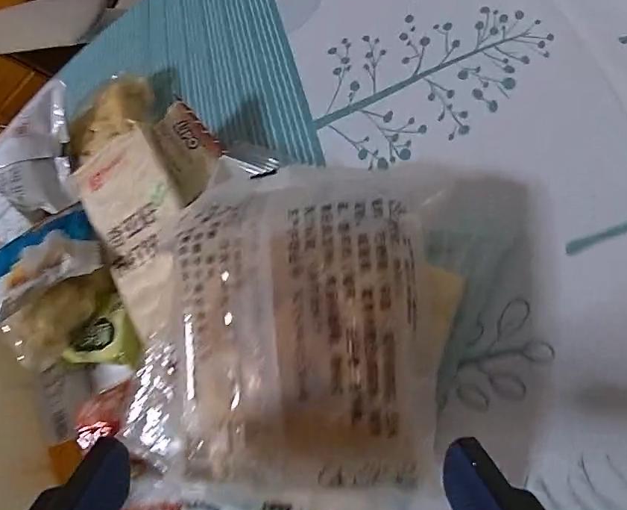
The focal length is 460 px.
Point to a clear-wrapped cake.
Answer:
(314, 340)

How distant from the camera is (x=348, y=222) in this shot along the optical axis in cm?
12.8

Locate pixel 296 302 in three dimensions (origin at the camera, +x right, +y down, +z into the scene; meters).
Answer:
(-0.005, 0.013, 0.126)

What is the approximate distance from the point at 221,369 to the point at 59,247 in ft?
0.430

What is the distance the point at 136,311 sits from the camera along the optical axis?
0.716 ft

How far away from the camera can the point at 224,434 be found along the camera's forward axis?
12.9cm

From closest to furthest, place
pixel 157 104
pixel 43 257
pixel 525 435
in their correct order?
1. pixel 525 435
2. pixel 43 257
3. pixel 157 104

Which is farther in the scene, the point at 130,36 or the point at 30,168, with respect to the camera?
the point at 130,36

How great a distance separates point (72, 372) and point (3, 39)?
0.389 m

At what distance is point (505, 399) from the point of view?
0.157 meters

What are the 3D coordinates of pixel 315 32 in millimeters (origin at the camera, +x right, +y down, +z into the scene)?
(3, -125, 235)

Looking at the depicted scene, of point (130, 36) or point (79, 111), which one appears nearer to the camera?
point (79, 111)

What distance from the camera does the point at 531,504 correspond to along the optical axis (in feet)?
0.246

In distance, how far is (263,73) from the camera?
0.800 feet

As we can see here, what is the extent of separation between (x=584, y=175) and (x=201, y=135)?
0.175 m

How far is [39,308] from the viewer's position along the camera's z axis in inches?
8.43

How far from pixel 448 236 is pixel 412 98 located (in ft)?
0.227

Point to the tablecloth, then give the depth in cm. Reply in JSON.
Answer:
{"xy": [620, 175], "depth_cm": 15.5}

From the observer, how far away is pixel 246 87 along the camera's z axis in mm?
246
